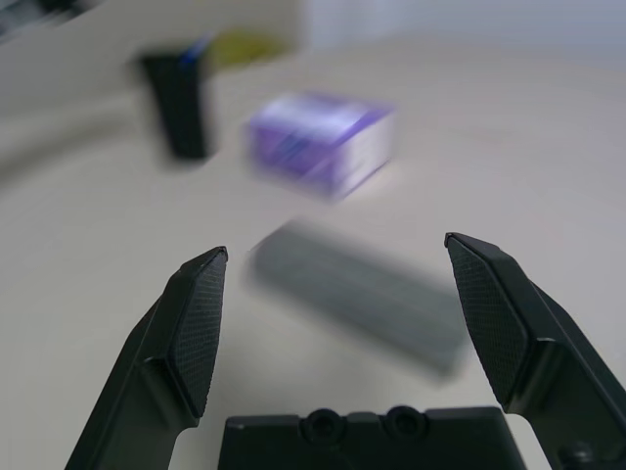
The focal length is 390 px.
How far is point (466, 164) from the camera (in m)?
0.43
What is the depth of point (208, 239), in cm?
33.8
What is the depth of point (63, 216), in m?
0.37
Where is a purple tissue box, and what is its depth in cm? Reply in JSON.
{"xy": [325, 141], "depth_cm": 35.7}
